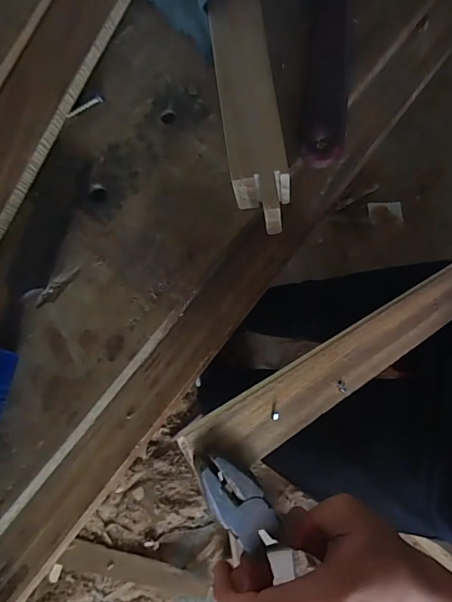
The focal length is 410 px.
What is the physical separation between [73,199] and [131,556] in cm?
102.0

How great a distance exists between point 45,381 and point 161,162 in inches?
6.28

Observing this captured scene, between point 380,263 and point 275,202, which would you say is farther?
point 380,263

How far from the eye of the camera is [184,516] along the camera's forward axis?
3.378 feet

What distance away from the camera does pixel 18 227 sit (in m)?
0.30

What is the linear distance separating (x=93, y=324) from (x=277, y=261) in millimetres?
125

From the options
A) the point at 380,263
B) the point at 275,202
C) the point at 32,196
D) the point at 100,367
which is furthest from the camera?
the point at 380,263

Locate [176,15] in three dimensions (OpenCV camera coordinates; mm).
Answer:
(-28, -200, 320)

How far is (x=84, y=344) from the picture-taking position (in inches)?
10.86

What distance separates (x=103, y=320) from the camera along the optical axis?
27.8cm

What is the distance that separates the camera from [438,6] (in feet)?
1.03

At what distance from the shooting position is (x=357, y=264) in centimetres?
112.9

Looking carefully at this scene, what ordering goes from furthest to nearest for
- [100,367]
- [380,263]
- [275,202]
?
[380,263] > [100,367] > [275,202]

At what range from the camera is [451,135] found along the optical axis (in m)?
1.13

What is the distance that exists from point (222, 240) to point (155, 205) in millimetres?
51

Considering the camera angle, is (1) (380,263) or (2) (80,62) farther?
(1) (380,263)

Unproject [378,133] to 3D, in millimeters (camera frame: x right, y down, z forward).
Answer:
(119, -125, 300)

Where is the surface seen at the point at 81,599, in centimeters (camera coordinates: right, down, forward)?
(-32.9, 72.9, 103.1)

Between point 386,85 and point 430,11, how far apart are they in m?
0.07

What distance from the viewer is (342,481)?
40.0 centimetres

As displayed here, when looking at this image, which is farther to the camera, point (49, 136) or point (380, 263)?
point (380, 263)

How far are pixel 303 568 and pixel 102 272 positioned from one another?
99.2cm

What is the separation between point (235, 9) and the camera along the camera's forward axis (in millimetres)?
284
